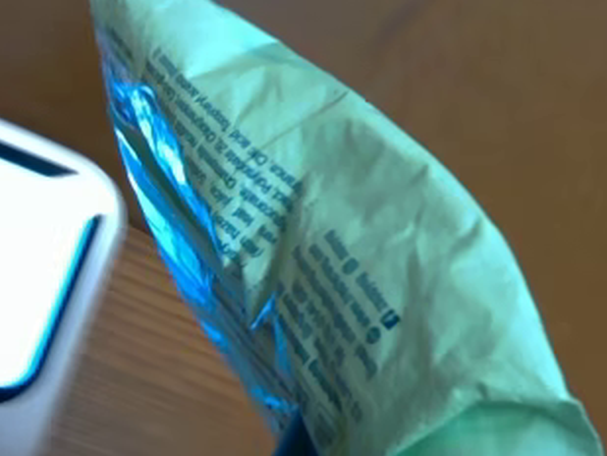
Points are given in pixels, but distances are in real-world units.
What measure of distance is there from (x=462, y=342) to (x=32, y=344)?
7.77 inches

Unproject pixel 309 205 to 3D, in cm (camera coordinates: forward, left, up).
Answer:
(8.2, -0.1, 0.3)

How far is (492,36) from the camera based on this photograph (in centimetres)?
23.1

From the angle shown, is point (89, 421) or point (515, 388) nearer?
point (515, 388)

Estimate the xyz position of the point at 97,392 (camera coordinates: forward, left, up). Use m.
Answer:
(0.304, 0.093, -0.075)

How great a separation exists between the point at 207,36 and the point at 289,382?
5.2cm

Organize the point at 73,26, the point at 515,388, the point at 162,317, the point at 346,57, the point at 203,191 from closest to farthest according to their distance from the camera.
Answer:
the point at 515,388 → the point at 203,191 → the point at 346,57 → the point at 73,26 → the point at 162,317

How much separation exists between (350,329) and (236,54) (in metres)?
0.04

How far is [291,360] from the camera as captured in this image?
0.08 metres

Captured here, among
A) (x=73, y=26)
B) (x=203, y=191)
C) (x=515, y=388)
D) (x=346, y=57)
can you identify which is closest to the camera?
(x=515, y=388)

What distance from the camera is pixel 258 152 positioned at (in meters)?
0.09

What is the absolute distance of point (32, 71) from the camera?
0.30 m

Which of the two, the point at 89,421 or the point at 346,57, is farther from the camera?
the point at 89,421

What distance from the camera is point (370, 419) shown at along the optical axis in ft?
0.23

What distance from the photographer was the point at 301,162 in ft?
0.28

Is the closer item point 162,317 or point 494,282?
point 494,282

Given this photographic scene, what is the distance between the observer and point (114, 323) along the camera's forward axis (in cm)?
32.3

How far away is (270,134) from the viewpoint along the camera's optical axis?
0.284 feet

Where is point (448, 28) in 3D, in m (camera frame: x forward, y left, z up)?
(0.234, -0.055, 0.075)

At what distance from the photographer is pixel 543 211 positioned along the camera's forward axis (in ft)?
0.92

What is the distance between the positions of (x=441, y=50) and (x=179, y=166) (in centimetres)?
17.4
